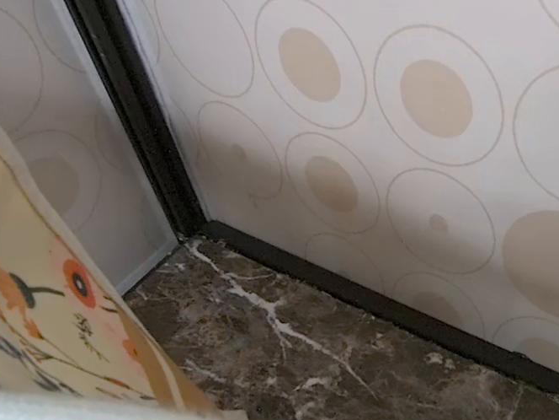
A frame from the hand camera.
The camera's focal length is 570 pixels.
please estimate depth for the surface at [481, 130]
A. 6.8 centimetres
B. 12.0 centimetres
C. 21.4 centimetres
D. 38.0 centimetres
D
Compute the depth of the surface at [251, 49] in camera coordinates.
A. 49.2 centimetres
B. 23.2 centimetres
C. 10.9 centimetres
A
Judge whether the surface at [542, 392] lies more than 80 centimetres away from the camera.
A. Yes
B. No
B
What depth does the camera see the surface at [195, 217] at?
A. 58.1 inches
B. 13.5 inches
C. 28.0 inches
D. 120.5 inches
C
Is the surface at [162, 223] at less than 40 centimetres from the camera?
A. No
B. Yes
A
